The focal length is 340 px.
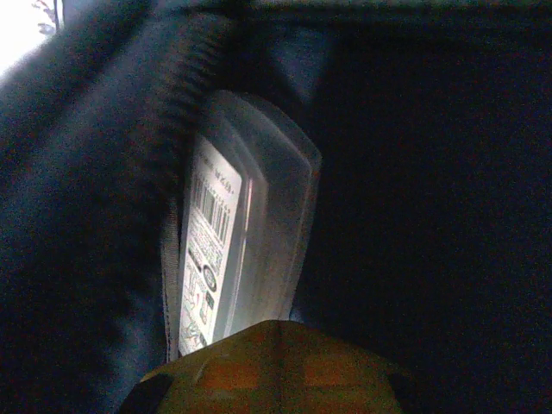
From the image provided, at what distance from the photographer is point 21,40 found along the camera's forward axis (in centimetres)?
33.7

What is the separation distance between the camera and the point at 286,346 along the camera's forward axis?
0.075 metres

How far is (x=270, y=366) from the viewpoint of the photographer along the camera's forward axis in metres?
0.066

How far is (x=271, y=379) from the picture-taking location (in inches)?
2.45

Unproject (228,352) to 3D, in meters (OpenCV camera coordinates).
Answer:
(-0.010, 0.030, 0.072)

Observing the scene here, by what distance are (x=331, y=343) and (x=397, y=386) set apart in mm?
19

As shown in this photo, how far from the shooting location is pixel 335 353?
0.072 metres

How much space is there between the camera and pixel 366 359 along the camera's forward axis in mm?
69

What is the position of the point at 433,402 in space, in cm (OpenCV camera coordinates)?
(2.6, 3.2, 5.6)

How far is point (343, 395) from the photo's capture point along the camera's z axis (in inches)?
2.28

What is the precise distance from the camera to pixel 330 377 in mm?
68

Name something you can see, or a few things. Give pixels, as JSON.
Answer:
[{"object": "clear pencil case", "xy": [250, 224]}]

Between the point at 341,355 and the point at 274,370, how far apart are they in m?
0.015
